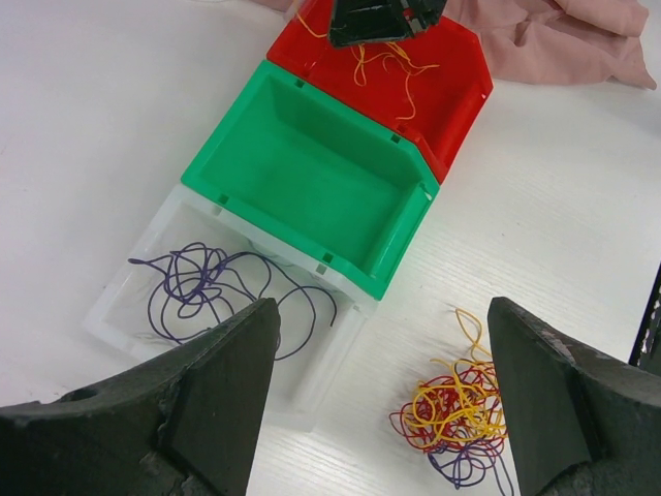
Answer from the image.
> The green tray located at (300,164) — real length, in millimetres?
Roughly 180mm at its longest.
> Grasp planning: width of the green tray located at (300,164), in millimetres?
119mm
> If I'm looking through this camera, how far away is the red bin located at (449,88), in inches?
Maybe 17.2in.
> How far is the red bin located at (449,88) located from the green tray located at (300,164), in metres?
Best guess: 0.164m.
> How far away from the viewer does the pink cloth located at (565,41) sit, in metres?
Roughly 0.460m from the viewpoint.
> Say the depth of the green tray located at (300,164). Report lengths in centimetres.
Estimated at 42.4cm.
